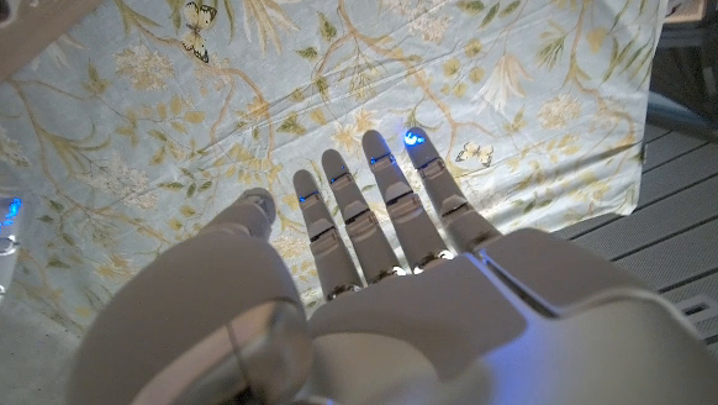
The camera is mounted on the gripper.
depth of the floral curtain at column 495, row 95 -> The camera is separated from the floral curtain at column 495, row 95 by 22.1in.
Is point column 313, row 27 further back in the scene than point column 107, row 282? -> No.
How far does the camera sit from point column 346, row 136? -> Point column 346, row 136 lies at roughly 22.9in from the camera.
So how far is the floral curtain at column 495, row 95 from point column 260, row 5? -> The distance of the floral curtain at column 495, row 95 from point column 260, row 5 is about 18.2in.
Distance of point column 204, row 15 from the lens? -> In camera coordinates, point column 204, row 15 has a depth of 18.8in.
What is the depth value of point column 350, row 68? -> The scene depth at point column 350, row 68 is 20.7in.
